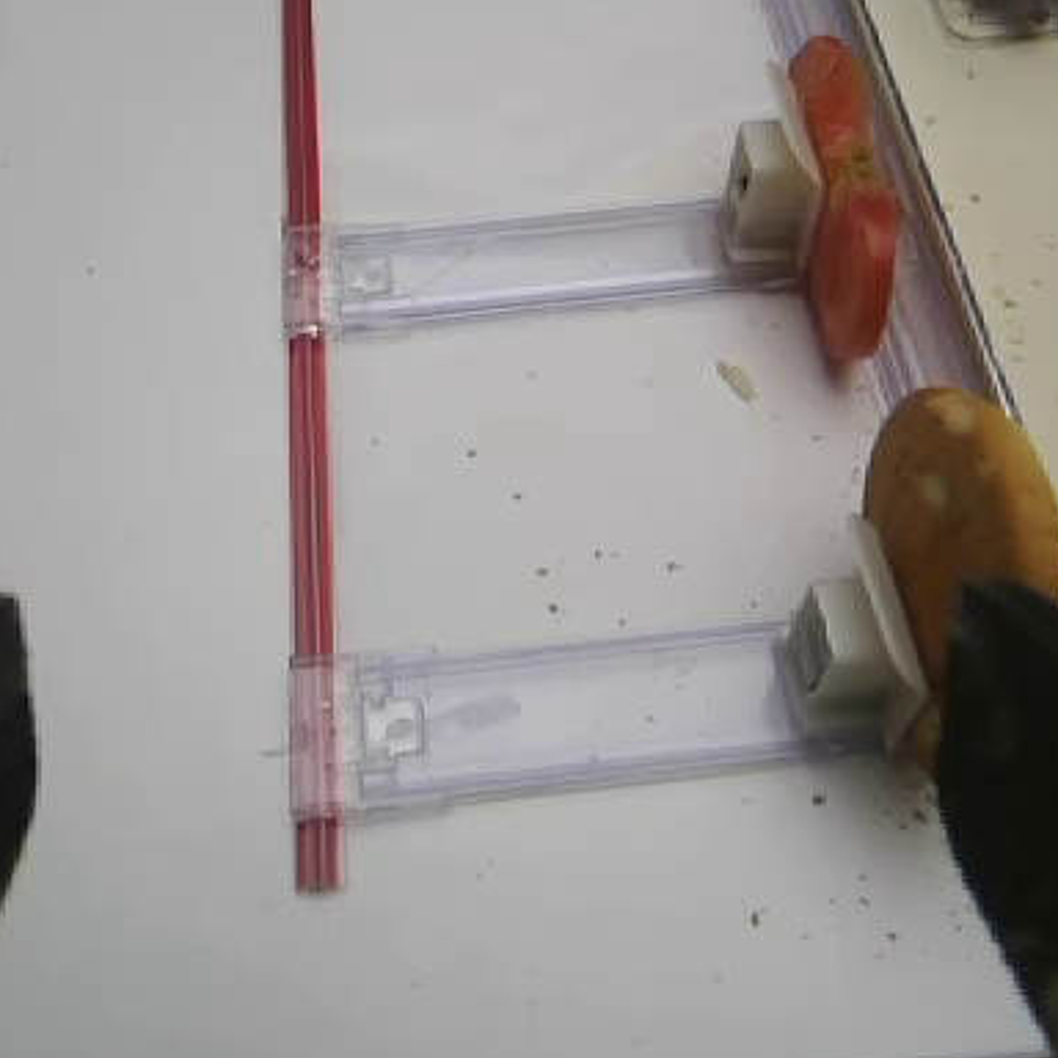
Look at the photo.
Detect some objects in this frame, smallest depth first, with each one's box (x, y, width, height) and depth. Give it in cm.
- clear plastic rail: [292, 623, 590, 195], 33.2 cm
- red tomato slice: [807, 187, 94, 177], 34.9 cm
- white plastic block: [722, 121, 99, 141], 37.5 cm
- clear plastic rail: [287, 196, 512, 140], 40.9 cm

